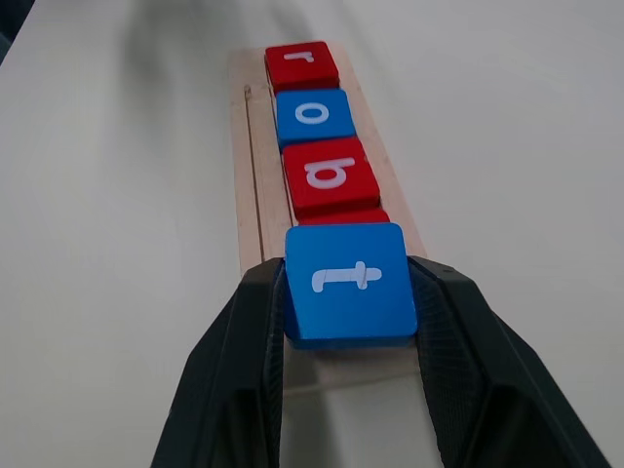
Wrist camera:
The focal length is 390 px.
How far apart are the surface at 399,307 and the surface at 246,233 in real space, point to point?
[A] 2.4 inches
[B] 1.1 inches
Answer: A
How much distance separates the camera from the surface at 192,374?
[A] 3.6 inches
[B] 2.5 inches
Answer: B
From where this photo was taken, how far away is the surface at 246,233?
[A] 9.7 inches
[B] 2.7 inches
[C] 5.1 inches
[D] 1.4 inches
Answer: C
From the camera's viewpoint, is the surface at 307,423 closer in than the surface at 274,152?
[A] Yes
[B] No
Answer: A
The surface at 339,231 closer than the surface at 332,115?
[A] Yes
[B] No
Answer: A
Is the surface at 399,307 less than 2 inches away from where the picture was taken?
[A] Yes
[B] No
Answer: B
Compute the norm of the vector from the surface at 339,231 to the surface at 332,115.
[A] 2.7 inches
[B] 4.5 inches
Answer: A
Can you estimate how far the surface at 307,423 is from the surface at 274,152?
[A] 3.7 inches
[B] 1.8 inches
[C] 7.8 inches
[D] 16.4 inches
Answer: A
